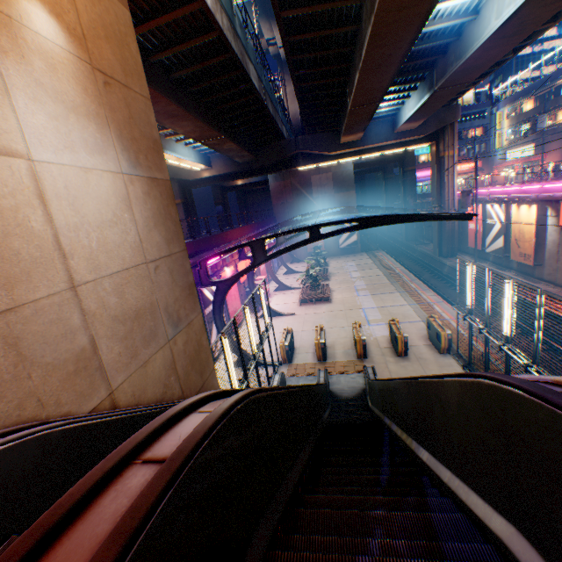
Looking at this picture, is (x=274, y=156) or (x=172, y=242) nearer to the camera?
(x=172, y=242)

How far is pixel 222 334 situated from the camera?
8.28 m

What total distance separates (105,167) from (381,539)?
17.5ft

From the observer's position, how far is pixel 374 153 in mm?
30891

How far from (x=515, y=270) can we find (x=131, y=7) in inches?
1161

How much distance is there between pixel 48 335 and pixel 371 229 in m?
80.8

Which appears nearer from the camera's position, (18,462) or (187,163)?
(18,462)

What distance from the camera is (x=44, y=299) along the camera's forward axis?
311cm

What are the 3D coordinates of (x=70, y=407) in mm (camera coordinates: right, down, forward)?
(-2443, 1464, 3264)

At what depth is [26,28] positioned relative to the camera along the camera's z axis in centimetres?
326

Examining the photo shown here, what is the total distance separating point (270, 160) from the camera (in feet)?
103

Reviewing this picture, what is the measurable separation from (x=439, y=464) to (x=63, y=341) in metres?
4.34

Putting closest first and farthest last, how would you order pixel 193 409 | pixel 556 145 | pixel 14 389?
pixel 193 409
pixel 14 389
pixel 556 145

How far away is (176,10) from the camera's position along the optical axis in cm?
998

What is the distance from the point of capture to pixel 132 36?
523cm

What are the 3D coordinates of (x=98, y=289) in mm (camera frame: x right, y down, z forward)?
(-2491, 114, 3842)

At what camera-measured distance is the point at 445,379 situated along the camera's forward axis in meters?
2.47

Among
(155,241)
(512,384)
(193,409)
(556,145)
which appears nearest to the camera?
(512,384)

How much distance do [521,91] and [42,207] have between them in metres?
56.9

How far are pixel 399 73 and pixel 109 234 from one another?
70.8 feet

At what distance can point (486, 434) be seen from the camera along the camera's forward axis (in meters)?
1.84

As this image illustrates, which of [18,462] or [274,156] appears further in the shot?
[274,156]

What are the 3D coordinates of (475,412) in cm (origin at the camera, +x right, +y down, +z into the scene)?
(136, 92, 196)
